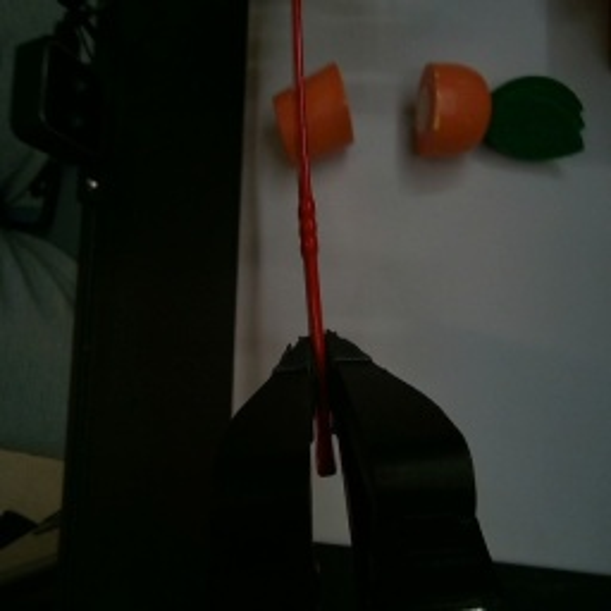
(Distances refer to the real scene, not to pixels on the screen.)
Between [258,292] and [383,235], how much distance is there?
80 mm

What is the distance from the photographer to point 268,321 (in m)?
0.229

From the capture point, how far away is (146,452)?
231mm

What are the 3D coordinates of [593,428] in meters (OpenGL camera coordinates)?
(0.161, -0.051, -0.207)

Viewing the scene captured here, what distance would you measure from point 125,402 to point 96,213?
9.5 centimetres

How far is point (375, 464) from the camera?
0.239ft

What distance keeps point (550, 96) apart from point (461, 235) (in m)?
0.072

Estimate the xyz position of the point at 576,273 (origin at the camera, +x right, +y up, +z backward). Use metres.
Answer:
(0.158, 0.015, -0.215)

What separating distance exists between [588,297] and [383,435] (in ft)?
0.662

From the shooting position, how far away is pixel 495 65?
230mm

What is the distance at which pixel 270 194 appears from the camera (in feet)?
0.774

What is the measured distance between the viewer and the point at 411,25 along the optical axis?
0.238 meters

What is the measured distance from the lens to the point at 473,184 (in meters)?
0.225

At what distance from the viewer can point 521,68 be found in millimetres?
228

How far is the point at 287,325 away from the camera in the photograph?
0.227 metres

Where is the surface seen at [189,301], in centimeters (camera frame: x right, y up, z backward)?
(-7.3, 0.2, -23.6)

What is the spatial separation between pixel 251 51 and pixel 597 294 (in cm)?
24.0

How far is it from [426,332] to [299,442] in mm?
160
